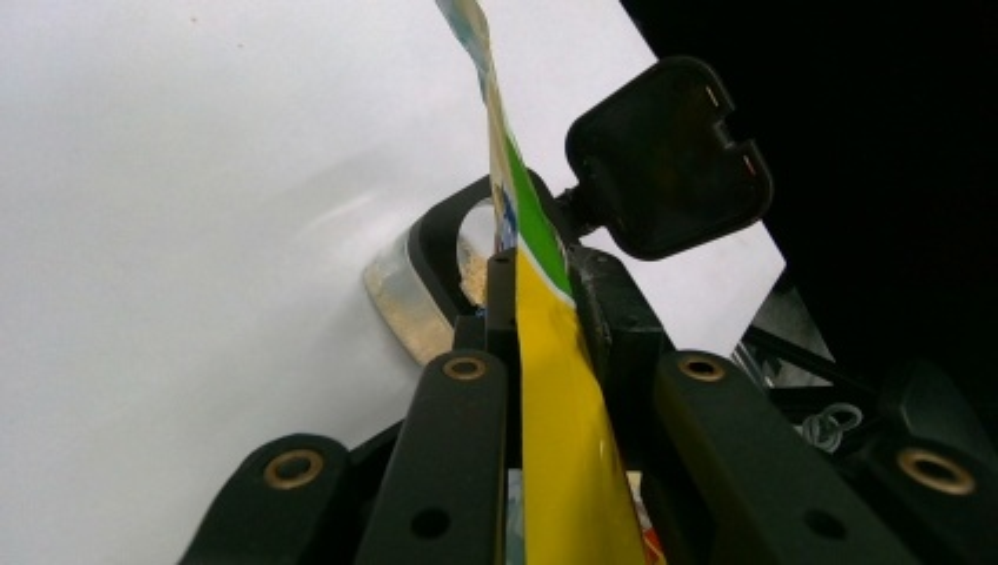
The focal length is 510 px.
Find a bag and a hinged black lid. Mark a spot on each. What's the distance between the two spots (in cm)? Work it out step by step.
Bag: at (554, 399), depth ~ 8.0 cm
Hinged black lid: at (667, 161), depth ~ 20.8 cm
Gap across the image ~ 9.1 cm
Depth gap = 20.8 - 8.0 = 12.8 cm
Total distance = sqrt(gap across the image**2 + depth gap**2) = sqrt(9.1**2 + 12.8**2) = 15.7 cm
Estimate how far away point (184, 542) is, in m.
0.208
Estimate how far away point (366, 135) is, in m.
0.285
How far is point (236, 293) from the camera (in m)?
0.236
